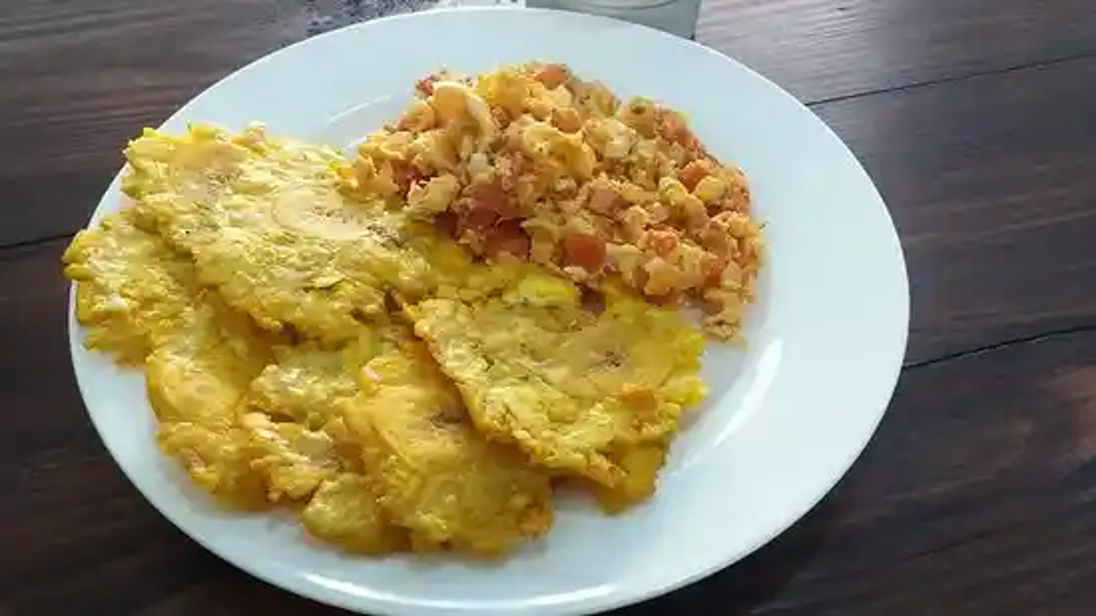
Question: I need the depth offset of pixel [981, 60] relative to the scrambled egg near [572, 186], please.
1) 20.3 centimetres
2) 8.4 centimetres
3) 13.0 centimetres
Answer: 3) 13.0 centimetres

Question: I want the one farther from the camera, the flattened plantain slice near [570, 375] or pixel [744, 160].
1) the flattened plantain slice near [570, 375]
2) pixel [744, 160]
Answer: 2) pixel [744, 160]

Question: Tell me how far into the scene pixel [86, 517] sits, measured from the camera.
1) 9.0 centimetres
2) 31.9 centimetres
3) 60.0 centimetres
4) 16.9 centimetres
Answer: 3) 60.0 centimetres

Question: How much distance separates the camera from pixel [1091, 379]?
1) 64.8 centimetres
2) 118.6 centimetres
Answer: 1) 64.8 centimetres

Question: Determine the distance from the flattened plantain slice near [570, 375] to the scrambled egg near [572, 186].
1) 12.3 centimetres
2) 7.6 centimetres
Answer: 2) 7.6 centimetres

